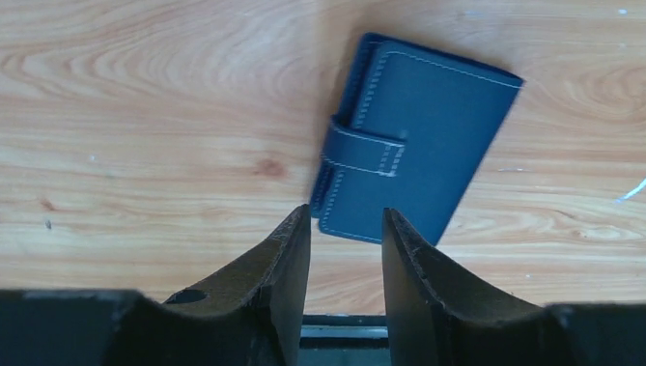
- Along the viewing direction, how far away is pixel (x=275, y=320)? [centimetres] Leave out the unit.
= 7.2
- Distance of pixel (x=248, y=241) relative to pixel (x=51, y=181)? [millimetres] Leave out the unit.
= 113
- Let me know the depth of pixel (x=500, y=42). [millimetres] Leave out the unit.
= 186
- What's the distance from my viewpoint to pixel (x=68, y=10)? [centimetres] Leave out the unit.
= 18.9
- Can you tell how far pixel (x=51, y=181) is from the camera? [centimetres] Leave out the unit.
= 23.8
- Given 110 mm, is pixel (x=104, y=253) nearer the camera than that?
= no
